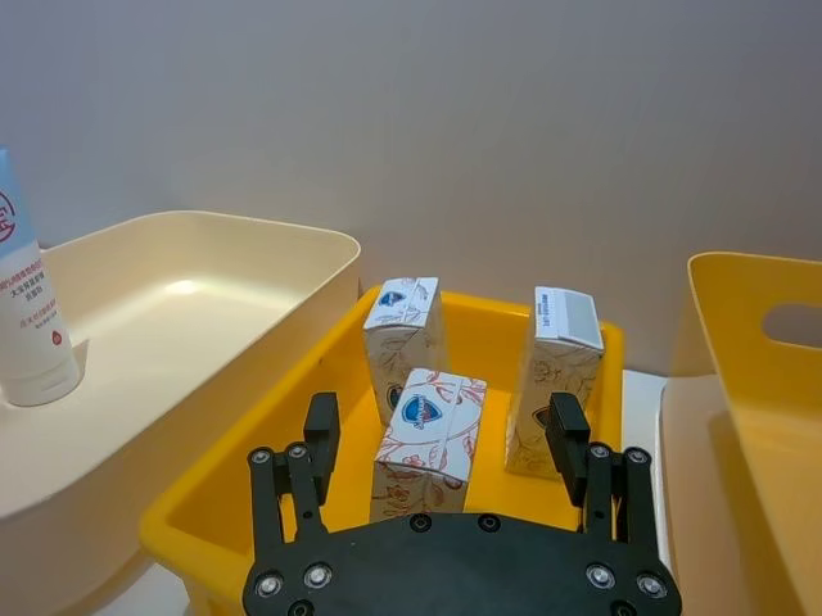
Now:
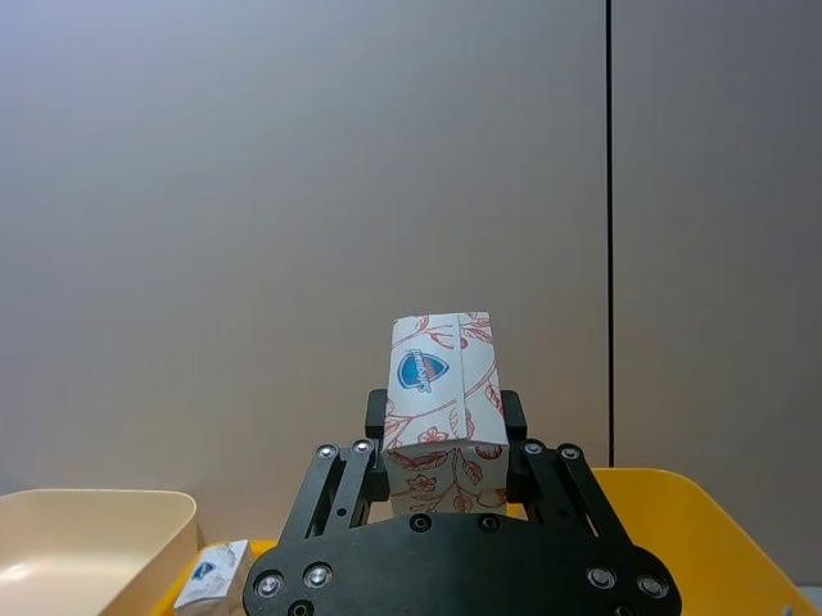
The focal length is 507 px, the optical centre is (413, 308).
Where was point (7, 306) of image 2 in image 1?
out of view
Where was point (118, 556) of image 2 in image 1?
[274, 290]
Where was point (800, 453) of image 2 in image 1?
out of view
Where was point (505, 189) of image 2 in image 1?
out of view
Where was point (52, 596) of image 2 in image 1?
[216, 312]
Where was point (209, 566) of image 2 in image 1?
[398, 296]
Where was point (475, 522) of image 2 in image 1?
on the gripper
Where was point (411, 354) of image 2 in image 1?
moved
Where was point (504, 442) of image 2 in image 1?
moved
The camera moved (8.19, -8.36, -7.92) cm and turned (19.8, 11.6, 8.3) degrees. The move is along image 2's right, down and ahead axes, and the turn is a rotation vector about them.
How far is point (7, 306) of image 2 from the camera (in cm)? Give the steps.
Match in image 1: out of view, so can't triangulate
Depth by eye ≈ 50.4 cm
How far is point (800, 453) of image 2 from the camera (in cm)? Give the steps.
Match in image 1: out of view, so can't triangulate
Depth by eye ≈ 41.9 cm
